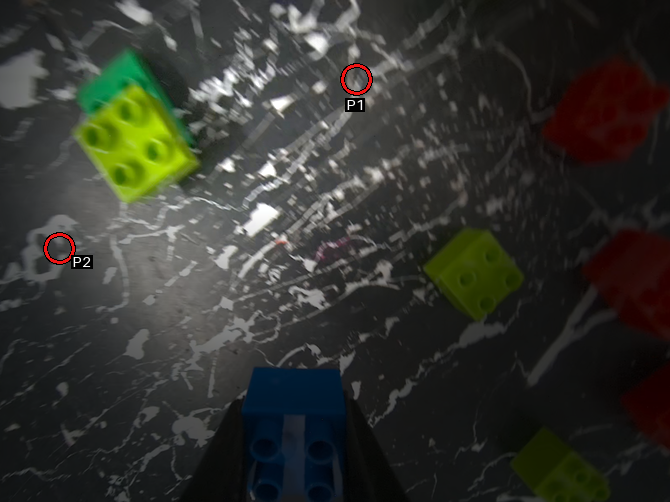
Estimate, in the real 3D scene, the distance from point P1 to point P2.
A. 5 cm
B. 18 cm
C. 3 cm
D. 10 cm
B.
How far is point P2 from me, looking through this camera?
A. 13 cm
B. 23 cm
A.
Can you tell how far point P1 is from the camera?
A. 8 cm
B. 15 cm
B.
